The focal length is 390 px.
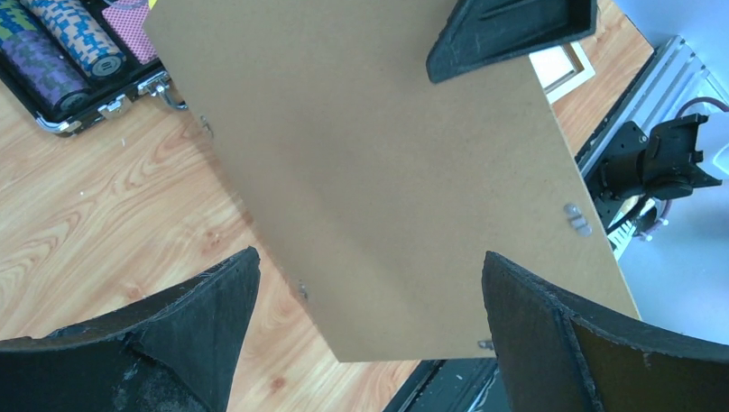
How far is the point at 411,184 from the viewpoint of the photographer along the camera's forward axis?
28.1 cm

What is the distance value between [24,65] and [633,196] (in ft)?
2.368

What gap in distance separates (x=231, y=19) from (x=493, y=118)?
213 mm

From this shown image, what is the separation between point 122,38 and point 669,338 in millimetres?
489

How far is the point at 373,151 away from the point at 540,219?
12.2 centimetres

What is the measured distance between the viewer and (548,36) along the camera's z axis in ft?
0.629

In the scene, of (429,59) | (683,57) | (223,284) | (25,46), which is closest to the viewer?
(223,284)

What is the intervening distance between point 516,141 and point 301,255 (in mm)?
246

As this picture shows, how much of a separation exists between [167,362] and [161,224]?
0.369m

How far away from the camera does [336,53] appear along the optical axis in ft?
0.856

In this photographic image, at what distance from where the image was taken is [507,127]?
228 mm

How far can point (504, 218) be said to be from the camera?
0.255 meters

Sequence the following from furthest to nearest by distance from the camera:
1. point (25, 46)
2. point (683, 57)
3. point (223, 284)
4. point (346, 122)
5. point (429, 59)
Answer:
point (683, 57) → point (25, 46) → point (346, 122) → point (429, 59) → point (223, 284)

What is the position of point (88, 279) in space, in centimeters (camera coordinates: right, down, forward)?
(-27.2, 7.3, 38.5)

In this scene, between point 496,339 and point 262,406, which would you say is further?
point 262,406

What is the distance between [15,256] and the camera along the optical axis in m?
0.372

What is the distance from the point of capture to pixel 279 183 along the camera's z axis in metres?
0.366

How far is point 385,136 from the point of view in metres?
0.273

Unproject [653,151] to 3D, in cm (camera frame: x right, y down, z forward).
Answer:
(35.9, -6.7, 47.4)

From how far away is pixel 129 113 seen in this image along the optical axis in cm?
41.4

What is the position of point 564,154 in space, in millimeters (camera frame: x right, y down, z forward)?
(114, -29, 220)

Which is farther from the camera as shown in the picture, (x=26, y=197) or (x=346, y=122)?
(x=26, y=197)

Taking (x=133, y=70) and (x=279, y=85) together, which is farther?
(x=133, y=70)
